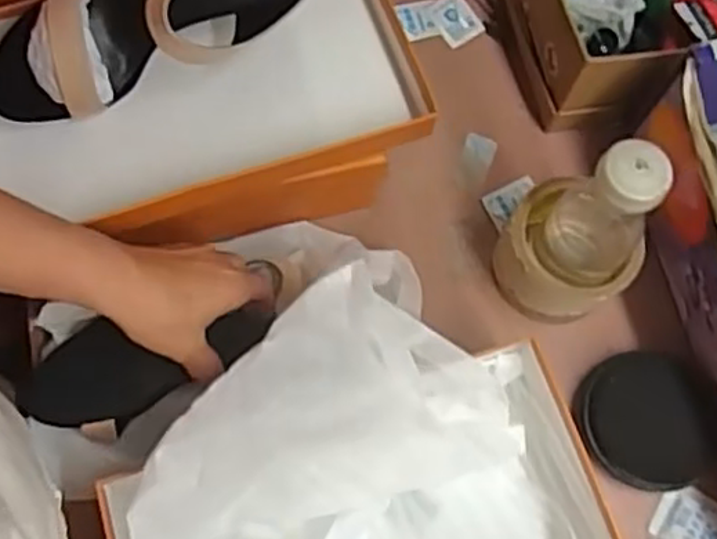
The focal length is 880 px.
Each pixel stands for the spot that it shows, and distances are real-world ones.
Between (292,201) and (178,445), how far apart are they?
0.639 feet

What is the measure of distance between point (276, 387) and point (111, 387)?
0.158 metres

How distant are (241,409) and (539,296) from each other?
0.756 feet

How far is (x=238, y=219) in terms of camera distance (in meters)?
0.624

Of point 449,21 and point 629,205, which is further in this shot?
point 449,21

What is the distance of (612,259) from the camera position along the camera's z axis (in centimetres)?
58.8

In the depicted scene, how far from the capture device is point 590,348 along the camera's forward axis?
2.177 feet

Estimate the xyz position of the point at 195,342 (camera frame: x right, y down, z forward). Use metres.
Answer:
(-0.102, 0.044, 0.552)

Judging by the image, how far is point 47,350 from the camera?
24.52 inches

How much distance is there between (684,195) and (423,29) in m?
0.253

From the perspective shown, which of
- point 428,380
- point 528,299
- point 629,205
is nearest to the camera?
point 629,205

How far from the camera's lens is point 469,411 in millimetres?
582

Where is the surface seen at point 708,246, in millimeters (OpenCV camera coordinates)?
(227, -16, 574)

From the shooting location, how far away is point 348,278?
0.530m

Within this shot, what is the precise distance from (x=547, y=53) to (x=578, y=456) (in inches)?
11.84

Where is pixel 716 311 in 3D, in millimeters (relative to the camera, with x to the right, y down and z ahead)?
(237, 27, 589)

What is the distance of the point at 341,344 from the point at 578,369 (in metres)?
0.220

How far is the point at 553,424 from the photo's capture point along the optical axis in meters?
0.585

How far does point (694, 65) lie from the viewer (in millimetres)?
564

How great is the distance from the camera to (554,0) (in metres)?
0.651

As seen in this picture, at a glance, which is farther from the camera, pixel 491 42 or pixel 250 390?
pixel 491 42

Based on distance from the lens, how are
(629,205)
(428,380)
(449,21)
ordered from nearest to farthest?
1. (629,205)
2. (428,380)
3. (449,21)
